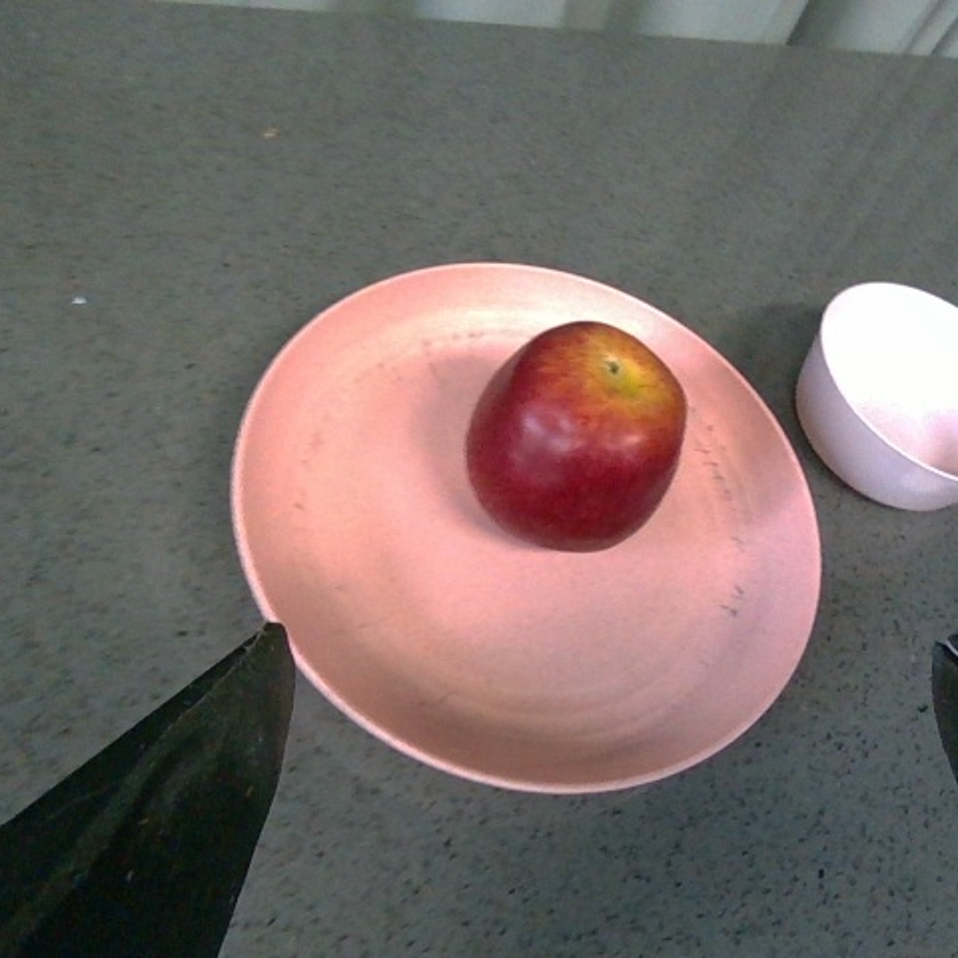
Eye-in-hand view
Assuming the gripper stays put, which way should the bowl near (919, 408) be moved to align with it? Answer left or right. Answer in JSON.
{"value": "left"}
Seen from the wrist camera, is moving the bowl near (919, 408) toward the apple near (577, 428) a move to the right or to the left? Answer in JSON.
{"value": "left"}
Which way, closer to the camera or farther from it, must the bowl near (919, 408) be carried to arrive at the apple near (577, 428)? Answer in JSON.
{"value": "closer"}
